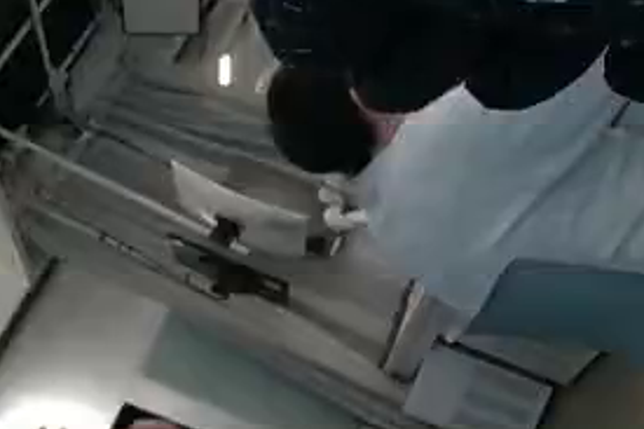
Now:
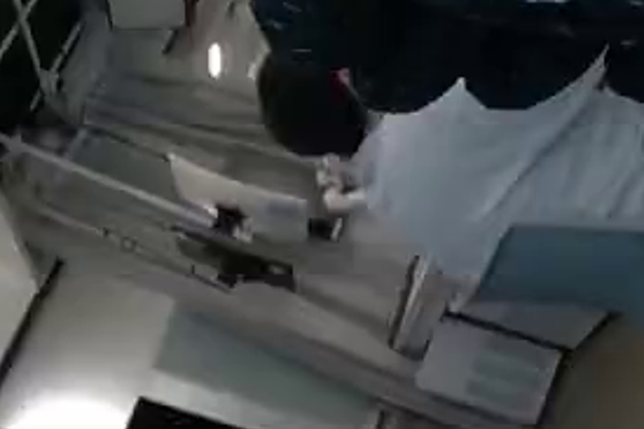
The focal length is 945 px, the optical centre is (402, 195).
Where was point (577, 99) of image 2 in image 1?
[587, 135]
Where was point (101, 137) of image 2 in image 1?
[106, 139]
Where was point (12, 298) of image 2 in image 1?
[4, 295]
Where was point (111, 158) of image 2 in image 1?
[114, 161]
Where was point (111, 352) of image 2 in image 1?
[99, 356]
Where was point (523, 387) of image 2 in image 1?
[511, 421]
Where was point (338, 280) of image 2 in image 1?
[332, 298]
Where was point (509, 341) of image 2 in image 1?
[500, 372]
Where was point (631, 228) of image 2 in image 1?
[635, 270]
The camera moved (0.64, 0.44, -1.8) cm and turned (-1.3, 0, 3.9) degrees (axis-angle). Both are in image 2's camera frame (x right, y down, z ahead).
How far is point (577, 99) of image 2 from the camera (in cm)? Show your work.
In image 1: (587, 135)
Lens distortion: small
Corrected for the turn = (587, 135) rotated by (1.3, 0, -3.9) degrees = (582, 101)
Disparity in x = 582 - 577 = 5 px, too small to triangulate
Depth by eye ≈ 132.3 cm
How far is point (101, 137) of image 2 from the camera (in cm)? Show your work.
In image 1: (106, 139)
Lens distortion: small
Corrected for the turn = (106, 139) rotated by (1.3, 0, -3.9) degrees = (102, 138)
Disparity in x = 102 - 101 = 1 px, too small to triangulate
Depth by eye ≈ 465.3 cm
